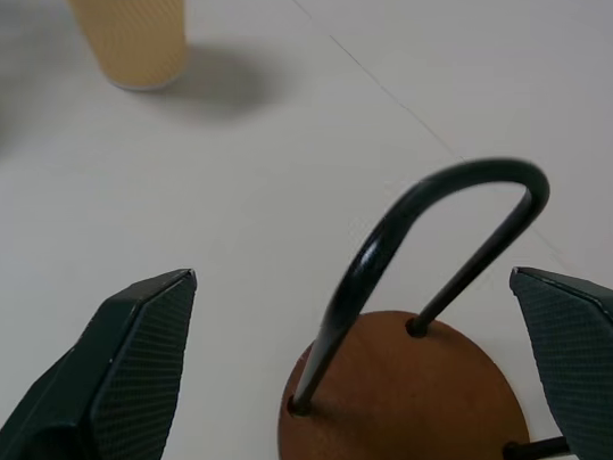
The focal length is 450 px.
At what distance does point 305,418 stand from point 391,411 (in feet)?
0.111

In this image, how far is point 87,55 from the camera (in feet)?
0.953

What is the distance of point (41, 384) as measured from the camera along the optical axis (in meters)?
0.062

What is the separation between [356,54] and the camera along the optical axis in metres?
0.325

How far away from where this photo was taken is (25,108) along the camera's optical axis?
0.260m

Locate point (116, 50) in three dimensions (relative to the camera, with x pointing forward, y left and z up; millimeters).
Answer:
(260, 110, 104)

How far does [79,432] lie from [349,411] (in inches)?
5.19

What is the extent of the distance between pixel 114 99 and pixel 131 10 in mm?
55

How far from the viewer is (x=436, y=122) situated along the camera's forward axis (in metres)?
0.295

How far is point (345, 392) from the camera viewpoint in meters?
0.176

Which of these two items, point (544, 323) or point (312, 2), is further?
point (312, 2)

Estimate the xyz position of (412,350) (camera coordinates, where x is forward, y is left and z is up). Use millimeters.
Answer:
(187, -44, -50)

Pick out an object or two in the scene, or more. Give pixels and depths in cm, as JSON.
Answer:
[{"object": "disc", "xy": [403, 419], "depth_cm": 17.2}]

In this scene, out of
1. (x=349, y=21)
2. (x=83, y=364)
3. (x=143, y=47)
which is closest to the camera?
(x=83, y=364)

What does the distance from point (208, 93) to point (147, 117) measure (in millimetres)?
42

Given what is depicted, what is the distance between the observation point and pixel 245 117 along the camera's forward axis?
0.909 feet

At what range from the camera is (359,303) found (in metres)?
0.098

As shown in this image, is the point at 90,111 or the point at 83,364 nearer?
the point at 83,364
